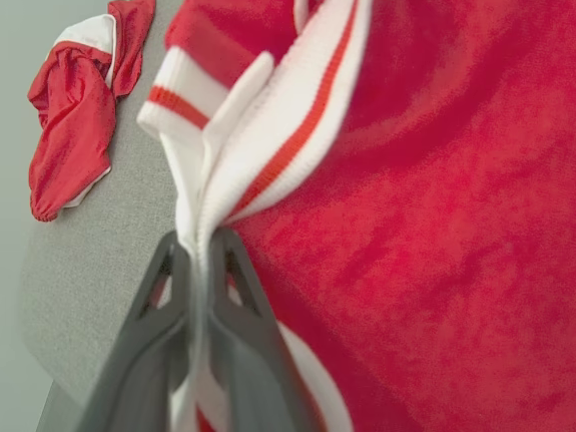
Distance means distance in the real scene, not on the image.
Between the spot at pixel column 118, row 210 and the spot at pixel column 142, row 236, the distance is 47 mm.
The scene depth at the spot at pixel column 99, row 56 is 419 mm.
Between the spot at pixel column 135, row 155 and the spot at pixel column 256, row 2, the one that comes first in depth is the spot at pixel column 256, row 2.
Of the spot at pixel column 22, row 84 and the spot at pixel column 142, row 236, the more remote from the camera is the spot at pixel column 22, row 84.
